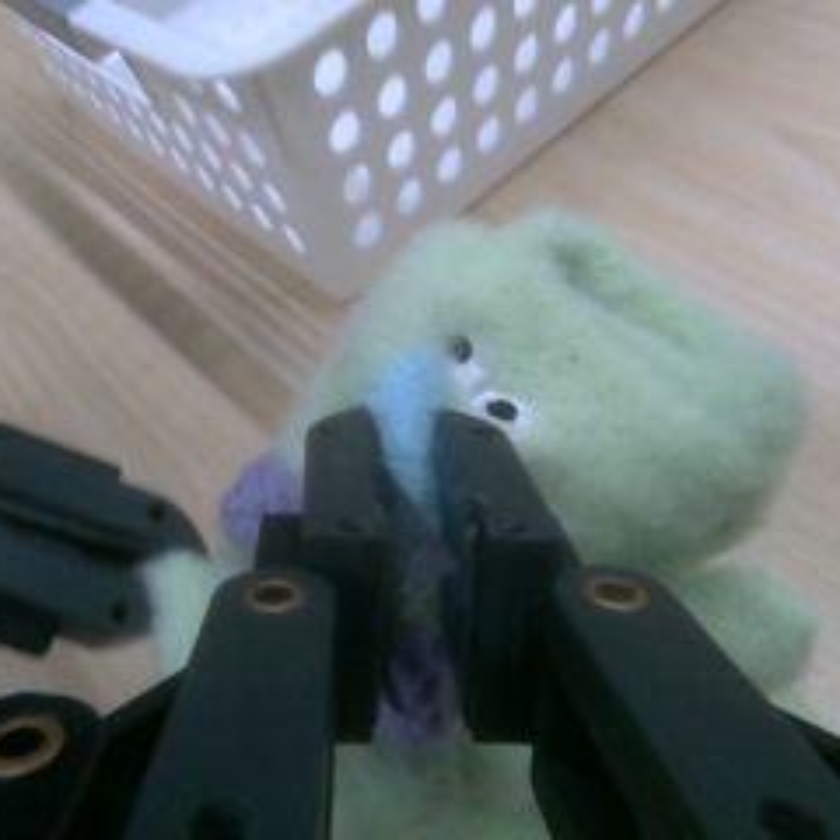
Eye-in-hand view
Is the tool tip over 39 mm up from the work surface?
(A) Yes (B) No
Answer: (A)
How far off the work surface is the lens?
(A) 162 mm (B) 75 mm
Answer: (A)
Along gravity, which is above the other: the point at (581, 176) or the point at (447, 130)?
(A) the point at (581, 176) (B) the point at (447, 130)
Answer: (B)
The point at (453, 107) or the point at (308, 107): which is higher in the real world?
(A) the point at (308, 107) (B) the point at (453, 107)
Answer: (A)
